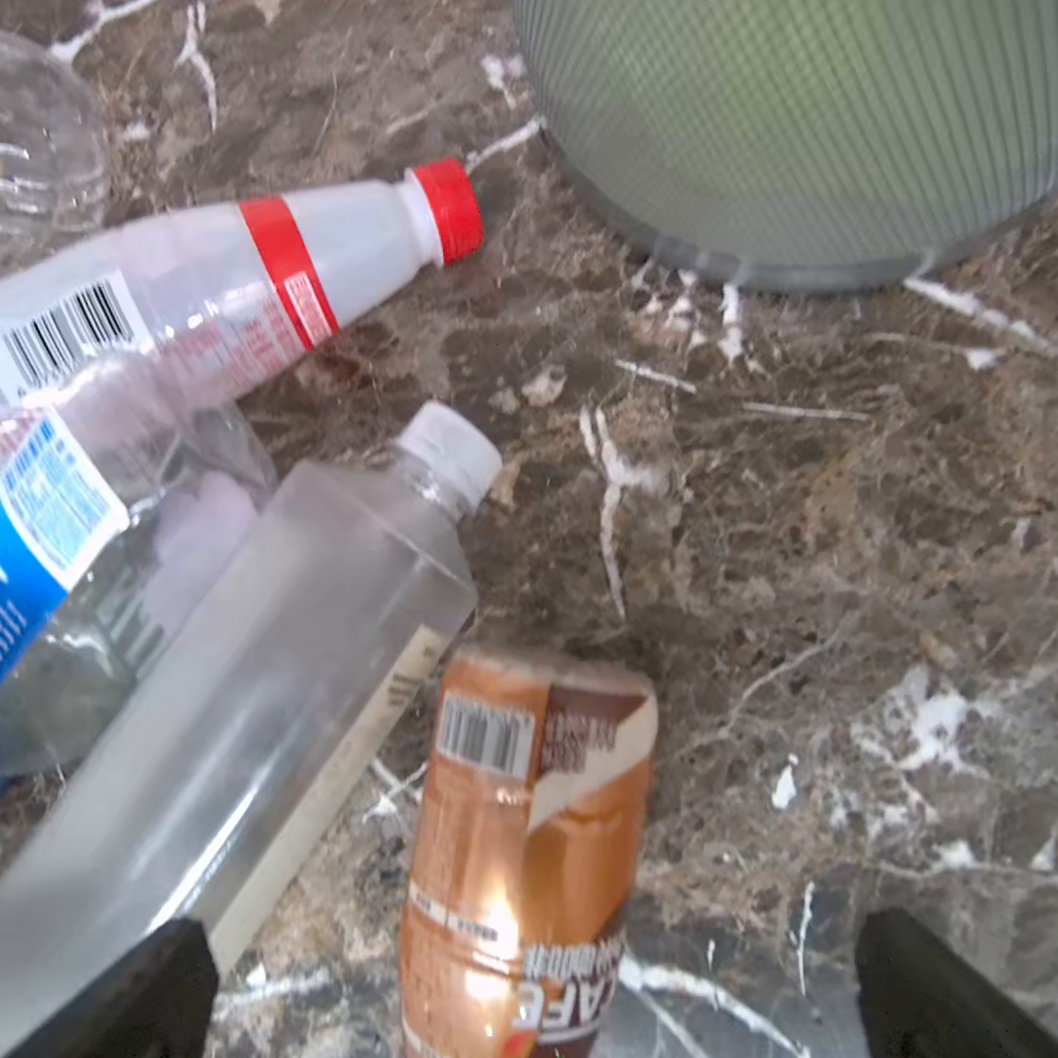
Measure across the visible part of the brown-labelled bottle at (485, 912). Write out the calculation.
True span ≈ 5.2 cm
Edge pixels: (406, 900), (621, 935)
Span in the image = √((621 − 406)² + (935 − 900)²) = 218 px
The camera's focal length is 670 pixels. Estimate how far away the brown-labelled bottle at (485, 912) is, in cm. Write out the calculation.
Depth = focal length × true span / span in the image = 670 × 5.2 / 218 = 16.0 cm
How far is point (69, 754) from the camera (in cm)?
21.3
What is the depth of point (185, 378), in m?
0.210
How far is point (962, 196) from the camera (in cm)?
18.8
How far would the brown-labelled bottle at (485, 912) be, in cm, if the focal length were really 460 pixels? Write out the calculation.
Depth = focal length × true span / span in the image = 460 × 5.2 / 218 = 11.0 cm
